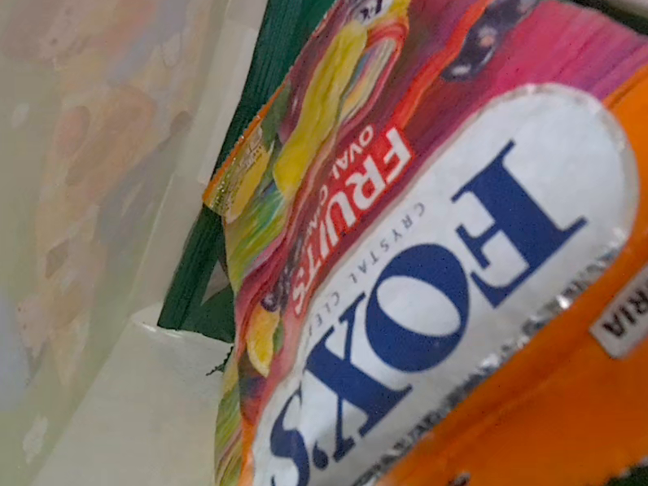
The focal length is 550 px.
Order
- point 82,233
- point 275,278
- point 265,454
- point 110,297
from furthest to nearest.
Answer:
point 110,297 → point 82,233 → point 275,278 → point 265,454

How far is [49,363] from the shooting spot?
0.207m

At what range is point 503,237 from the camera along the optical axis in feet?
0.259

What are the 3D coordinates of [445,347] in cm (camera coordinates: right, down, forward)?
(1.9, 1.5, 8.3)

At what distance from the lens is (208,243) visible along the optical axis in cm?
24.5

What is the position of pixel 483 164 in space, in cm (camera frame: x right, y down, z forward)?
(2.6, -1.2, 8.4)

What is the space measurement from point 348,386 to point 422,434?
0.049 feet

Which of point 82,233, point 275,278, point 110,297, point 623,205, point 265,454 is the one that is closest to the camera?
point 623,205

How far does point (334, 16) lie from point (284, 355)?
0.087 meters

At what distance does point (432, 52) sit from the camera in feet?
0.342

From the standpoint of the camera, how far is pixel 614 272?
71mm

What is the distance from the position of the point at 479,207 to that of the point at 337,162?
4.6 cm

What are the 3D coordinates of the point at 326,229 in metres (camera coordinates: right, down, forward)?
(0.001, -0.003, 0.116)

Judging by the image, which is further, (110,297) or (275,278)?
(110,297)

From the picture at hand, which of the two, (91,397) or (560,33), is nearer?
(560,33)

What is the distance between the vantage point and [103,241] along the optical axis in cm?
21.3

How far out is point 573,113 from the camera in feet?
0.242

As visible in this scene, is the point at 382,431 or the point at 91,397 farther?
the point at 91,397

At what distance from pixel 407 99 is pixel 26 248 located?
0.128 m

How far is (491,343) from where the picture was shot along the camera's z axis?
0.258ft

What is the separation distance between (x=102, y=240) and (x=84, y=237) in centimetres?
1.1

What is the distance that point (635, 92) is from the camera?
0.069 metres
